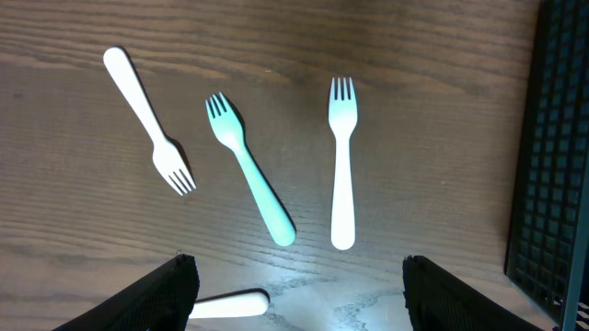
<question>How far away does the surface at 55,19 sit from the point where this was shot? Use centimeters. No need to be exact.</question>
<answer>30 centimetres</answer>
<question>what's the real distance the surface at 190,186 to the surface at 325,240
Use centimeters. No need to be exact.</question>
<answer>14 centimetres</answer>
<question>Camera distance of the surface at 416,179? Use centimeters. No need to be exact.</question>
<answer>28 centimetres</answer>
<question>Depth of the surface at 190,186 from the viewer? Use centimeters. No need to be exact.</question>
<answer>29 centimetres</answer>
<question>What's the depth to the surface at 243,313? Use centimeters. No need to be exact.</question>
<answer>29 centimetres</answer>
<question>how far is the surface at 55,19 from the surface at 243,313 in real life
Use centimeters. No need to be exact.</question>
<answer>35 centimetres</answer>
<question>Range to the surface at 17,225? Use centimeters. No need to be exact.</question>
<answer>31 centimetres</answer>
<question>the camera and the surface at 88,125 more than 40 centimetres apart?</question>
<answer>no</answer>
